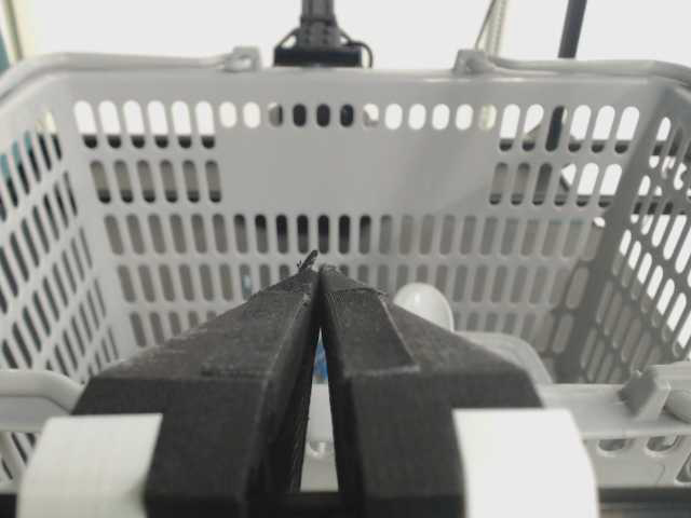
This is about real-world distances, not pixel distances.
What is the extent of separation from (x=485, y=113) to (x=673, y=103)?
0.126 metres

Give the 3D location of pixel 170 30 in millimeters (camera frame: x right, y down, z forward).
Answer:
(-257, -353, 1081)

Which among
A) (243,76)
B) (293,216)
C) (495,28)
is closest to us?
(243,76)

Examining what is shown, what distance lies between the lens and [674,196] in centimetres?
45.3

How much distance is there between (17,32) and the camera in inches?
42.42

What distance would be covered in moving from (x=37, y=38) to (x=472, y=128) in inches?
33.92

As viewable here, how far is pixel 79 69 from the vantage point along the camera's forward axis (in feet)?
1.450

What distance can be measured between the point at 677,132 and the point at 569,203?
94 millimetres

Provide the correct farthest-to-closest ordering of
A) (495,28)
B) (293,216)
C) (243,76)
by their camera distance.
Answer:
(495,28) > (293,216) > (243,76)

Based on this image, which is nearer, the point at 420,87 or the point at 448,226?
the point at 420,87

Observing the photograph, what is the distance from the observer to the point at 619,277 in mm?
523

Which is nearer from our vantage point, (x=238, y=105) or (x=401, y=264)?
(x=238, y=105)

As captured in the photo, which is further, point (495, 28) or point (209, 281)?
point (495, 28)

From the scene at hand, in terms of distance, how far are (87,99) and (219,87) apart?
8.8 cm

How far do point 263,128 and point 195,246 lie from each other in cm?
15.5

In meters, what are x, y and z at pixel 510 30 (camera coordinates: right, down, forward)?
(0.280, -0.354, 1.084)

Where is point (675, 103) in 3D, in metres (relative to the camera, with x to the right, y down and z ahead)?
(0.221, -0.098, 0.442)

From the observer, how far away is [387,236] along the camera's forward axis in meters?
0.552

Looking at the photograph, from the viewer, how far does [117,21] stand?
3.523 ft

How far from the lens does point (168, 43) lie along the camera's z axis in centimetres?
109.1

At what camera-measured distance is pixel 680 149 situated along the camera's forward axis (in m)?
0.442

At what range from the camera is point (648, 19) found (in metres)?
1.137

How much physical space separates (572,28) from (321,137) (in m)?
0.750
